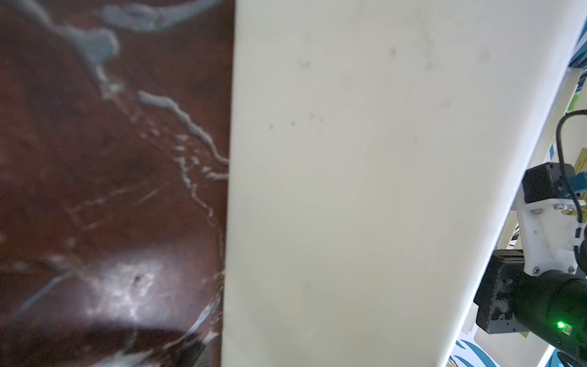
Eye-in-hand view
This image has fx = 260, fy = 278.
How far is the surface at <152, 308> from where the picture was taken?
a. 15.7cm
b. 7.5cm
b
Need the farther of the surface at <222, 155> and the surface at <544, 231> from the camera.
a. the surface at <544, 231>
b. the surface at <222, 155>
a
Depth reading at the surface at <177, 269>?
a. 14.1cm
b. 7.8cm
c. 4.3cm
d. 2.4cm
b
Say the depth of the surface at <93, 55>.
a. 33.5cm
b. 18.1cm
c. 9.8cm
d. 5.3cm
d
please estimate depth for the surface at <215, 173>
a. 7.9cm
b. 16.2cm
a
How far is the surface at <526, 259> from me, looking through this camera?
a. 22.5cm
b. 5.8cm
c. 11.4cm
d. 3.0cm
a
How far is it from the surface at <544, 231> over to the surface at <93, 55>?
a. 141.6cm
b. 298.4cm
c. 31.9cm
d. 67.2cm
c
